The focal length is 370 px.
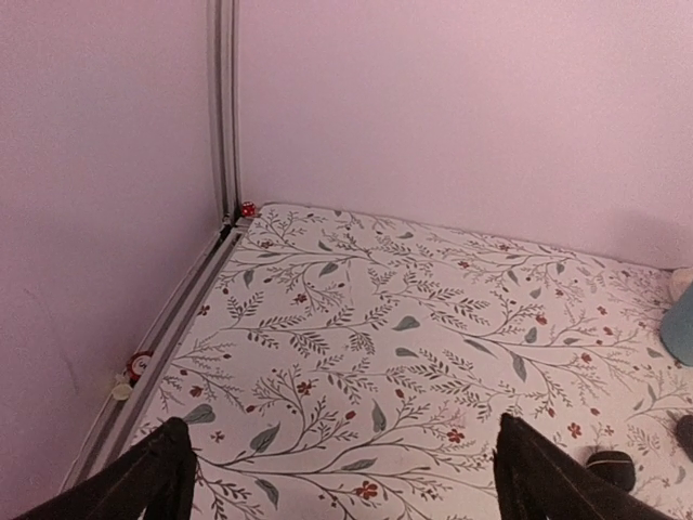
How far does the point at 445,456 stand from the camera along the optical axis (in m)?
0.266

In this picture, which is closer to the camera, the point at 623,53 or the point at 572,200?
the point at 623,53

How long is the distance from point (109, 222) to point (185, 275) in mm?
177

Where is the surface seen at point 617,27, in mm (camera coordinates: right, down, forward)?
(360, -298, 326)

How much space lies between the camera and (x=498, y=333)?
0.380 metres

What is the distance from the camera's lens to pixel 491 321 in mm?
395

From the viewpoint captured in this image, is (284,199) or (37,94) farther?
(284,199)

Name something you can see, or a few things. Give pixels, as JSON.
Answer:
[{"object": "teal vase", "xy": [684, 336]}]

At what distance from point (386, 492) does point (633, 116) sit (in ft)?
1.831

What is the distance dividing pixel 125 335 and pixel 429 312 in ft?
1.102

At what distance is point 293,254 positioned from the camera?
0.462 metres

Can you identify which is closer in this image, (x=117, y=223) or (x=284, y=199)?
(x=117, y=223)

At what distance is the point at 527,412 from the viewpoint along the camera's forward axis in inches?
11.82

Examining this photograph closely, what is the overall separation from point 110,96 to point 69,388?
26.3cm

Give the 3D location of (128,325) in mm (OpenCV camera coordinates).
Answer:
(-232, 76, 349)

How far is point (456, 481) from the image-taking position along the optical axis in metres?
0.248

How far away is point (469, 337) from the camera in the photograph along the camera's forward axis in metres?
0.373

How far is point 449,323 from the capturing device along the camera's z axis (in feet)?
1.272
